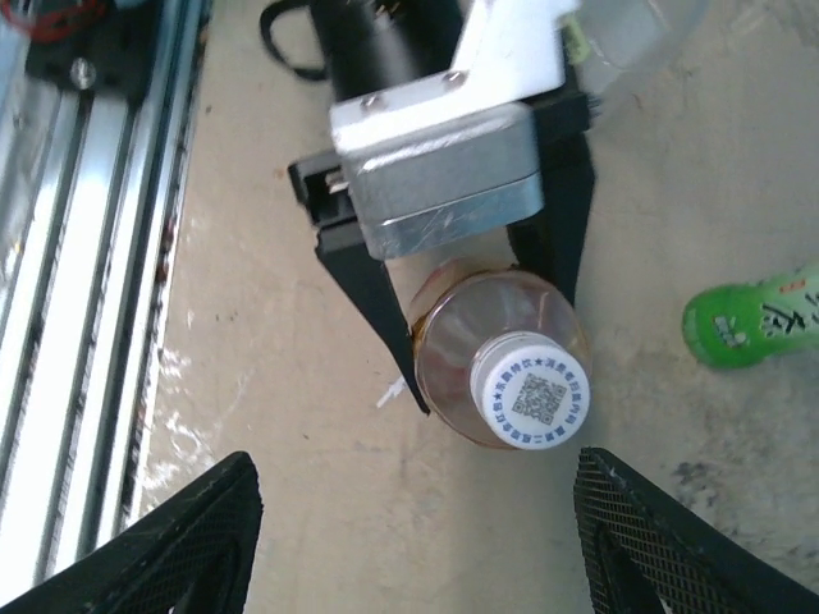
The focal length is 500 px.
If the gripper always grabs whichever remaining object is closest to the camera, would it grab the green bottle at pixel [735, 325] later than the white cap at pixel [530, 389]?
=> Yes
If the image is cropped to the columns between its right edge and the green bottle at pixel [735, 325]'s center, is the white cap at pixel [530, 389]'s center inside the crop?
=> No
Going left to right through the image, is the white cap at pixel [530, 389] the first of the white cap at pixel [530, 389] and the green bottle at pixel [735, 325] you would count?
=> Yes
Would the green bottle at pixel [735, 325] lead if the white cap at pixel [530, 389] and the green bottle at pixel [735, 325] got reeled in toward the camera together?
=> No
